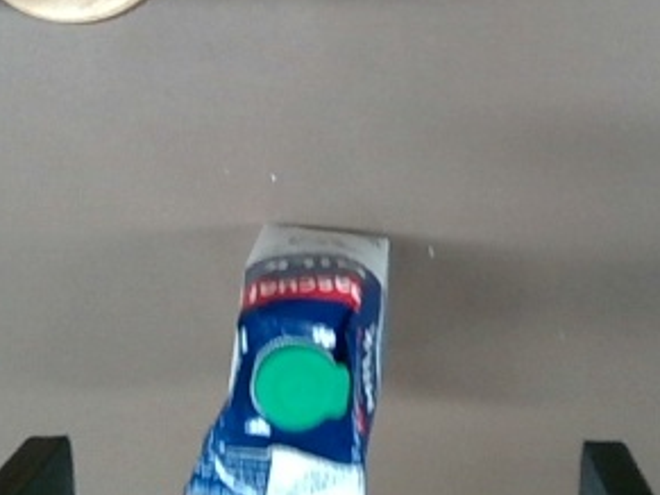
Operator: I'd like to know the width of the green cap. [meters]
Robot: 0.037
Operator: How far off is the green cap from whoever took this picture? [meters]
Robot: 0.331
